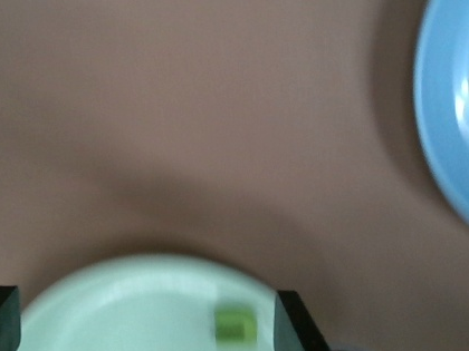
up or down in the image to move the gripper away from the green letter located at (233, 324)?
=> up
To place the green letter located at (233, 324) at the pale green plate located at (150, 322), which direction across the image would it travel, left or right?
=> left
